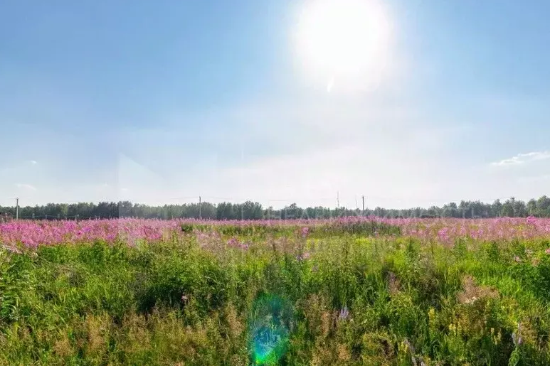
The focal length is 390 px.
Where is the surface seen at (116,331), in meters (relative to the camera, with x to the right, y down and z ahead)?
(-1.73, 1.64, 4.35)

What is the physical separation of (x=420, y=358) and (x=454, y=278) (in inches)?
73.3

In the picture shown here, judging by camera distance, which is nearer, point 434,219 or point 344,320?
point 344,320

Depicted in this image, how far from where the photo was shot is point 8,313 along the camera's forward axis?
4802mm

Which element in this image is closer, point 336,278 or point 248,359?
point 248,359

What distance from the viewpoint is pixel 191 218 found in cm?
2711

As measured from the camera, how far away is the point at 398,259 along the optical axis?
5.88m

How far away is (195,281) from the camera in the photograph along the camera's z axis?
5.20m

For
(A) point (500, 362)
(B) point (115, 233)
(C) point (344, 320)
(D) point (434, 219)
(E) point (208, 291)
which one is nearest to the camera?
(A) point (500, 362)

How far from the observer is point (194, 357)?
3651mm

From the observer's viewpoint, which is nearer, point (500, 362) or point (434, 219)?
point (500, 362)

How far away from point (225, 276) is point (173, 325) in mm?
1133

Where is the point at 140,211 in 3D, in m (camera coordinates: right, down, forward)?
(-7.83, 1.73, 23.52)

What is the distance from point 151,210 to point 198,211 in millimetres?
6911

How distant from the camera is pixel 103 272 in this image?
644 centimetres

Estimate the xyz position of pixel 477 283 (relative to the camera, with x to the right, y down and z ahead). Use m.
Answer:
(2.52, 1.27, 4.69)

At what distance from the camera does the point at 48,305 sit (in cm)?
499

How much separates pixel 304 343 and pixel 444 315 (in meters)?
1.55

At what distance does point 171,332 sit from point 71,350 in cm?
95

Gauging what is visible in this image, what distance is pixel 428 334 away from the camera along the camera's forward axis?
3.89m

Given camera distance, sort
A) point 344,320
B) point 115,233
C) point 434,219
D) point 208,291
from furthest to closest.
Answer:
point 434,219 → point 115,233 → point 208,291 → point 344,320

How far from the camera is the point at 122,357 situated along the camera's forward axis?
12.8 feet

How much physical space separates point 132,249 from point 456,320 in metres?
5.89
